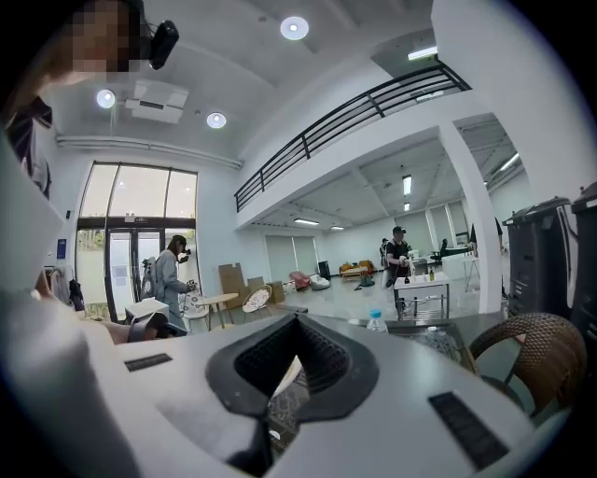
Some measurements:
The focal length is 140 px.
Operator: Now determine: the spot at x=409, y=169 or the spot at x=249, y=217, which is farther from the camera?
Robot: the spot at x=249, y=217
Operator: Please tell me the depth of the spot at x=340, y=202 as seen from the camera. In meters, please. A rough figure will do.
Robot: 3.8 m
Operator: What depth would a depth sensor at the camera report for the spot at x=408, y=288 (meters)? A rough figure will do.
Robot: 1.4 m
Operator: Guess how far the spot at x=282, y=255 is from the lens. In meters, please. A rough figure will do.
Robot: 5.4 m
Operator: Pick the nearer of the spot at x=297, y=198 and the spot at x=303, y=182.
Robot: the spot at x=303, y=182
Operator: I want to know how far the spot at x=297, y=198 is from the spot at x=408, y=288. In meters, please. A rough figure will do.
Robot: 2.8 m
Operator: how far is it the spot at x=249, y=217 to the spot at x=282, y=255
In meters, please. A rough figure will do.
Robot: 2.3 m
